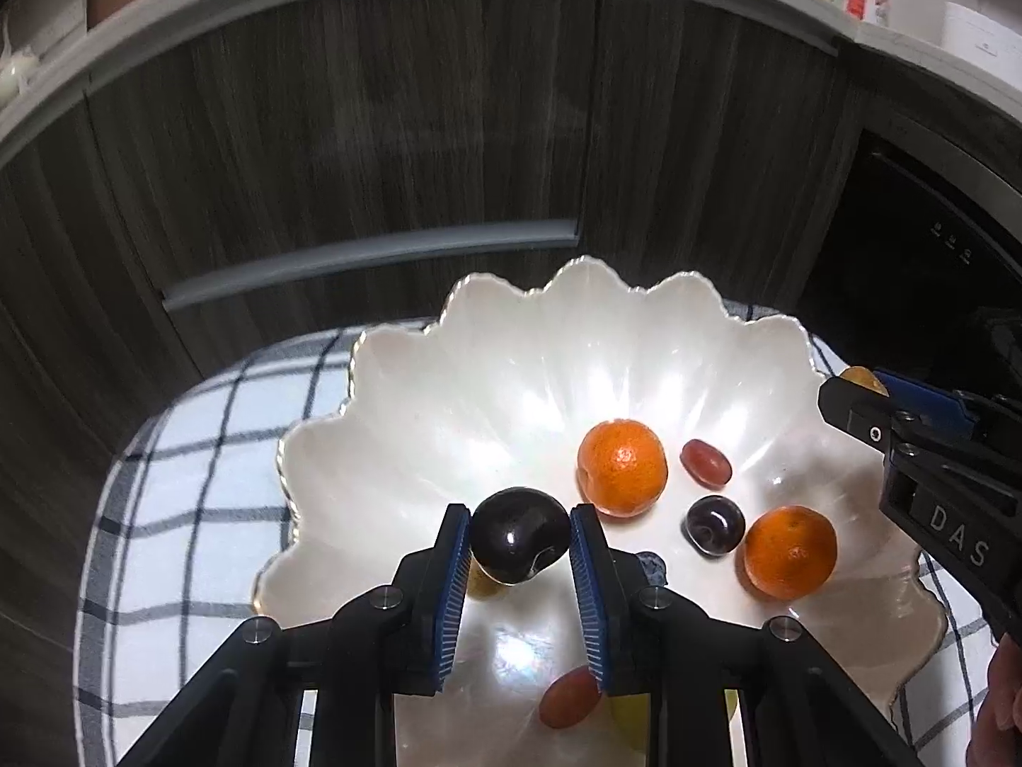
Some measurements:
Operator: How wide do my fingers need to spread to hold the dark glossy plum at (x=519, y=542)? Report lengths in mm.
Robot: 28 mm
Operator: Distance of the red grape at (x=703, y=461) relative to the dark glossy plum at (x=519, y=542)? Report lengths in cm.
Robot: 13.5 cm
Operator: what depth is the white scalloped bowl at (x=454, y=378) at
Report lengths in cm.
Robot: 21.5 cm
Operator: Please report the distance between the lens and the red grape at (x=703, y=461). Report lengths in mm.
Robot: 206 mm
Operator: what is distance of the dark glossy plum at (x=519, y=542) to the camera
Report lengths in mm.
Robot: 110 mm
